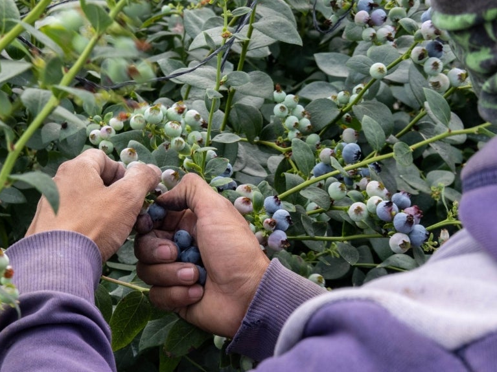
**How long would the cluster of blueberries at (181, 242) be if I held it up to a ruler? Give it in centimetres.**
around 7.2 cm

**width of the green stem at (381, 158)? Give it in centimetres.**
around 0.4 cm

